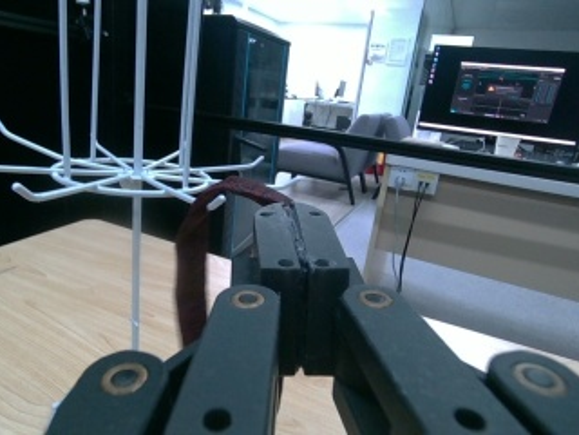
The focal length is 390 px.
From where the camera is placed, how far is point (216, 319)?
0.07 m

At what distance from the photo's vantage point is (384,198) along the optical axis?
1.55 meters

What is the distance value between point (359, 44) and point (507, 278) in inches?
141.43

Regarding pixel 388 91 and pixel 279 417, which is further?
pixel 388 91

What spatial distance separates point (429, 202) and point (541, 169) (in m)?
0.49

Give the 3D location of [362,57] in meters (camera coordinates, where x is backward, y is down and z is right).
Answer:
(-4.407, -1.767, 0.797)

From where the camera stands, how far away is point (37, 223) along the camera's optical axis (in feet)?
3.91

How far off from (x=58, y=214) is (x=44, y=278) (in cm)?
90.6

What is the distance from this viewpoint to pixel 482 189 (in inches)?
56.19

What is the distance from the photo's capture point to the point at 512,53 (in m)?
1.60

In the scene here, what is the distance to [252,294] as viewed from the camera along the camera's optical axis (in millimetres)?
74

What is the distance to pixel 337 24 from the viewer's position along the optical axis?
14.427 ft

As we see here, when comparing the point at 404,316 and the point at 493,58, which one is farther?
the point at 493,58

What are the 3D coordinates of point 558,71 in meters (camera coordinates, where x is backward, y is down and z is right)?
(-1.568, -0.551, 1.010)

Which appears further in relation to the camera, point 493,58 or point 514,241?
point 493,58

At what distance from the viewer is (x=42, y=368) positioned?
0.34 m

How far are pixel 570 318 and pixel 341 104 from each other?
10.341 ft

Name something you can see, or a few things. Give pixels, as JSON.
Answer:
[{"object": "strap", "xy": [192, 263]}]
